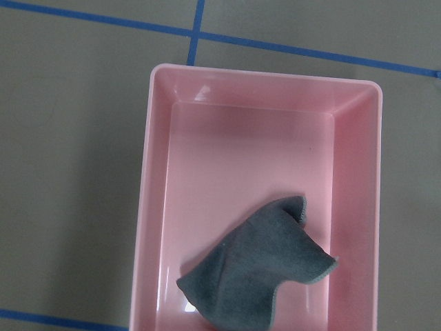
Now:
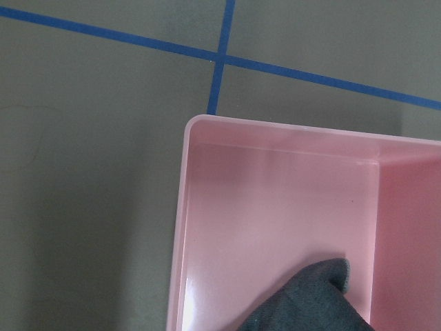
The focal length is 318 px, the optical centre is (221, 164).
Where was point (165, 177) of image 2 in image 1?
hidden
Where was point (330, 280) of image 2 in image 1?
[284, 209]
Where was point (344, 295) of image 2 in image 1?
[303, 226]
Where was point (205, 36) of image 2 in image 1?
[183, 17]
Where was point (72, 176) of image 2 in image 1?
[78, 129]
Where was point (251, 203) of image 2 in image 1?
[222, 150]
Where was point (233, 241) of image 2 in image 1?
[207, 181]
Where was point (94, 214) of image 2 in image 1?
[95, 159]
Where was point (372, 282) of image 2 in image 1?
[330, 218]
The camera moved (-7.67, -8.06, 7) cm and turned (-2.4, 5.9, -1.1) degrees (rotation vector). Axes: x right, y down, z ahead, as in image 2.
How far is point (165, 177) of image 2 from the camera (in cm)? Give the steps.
Match in image 1: hidden, so can't triangulate
Depth ≈ 34.6 cm
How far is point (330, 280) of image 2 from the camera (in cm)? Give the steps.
Match in image 1: (284, 209)
Lens distortion: small
With the camera's turn undone = (284, 209) rotated by (2.4, -5.9, 1.1) degrees = (250, 196)
Parallax in y = 196 - 280 = -84 px
Pixels from centre = 196 - 164 = 32 px
Depth = (focal length · move down - pixels from centre · move ahead) / parallax = (318 · (-8.06) - 32 · 7) / (-84) = (-2563.08 - 224) / (-84) = -2787.08 / (-84) = 33.2 cm
